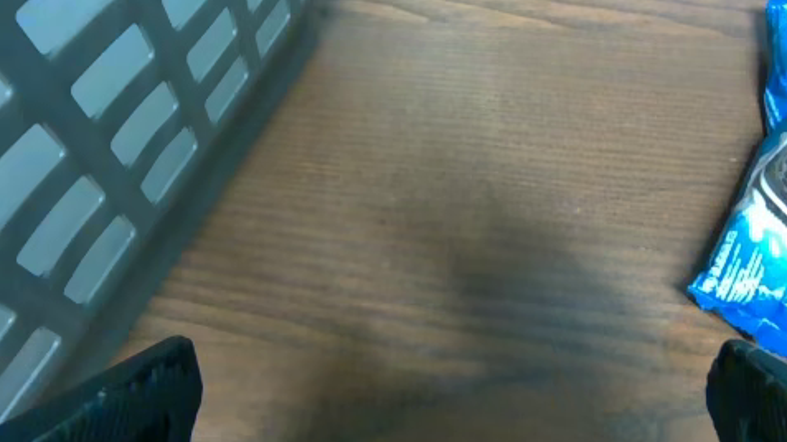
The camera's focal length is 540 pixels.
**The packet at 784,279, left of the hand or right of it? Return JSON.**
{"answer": "right"}

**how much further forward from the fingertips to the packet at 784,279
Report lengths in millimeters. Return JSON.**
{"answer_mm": 81}

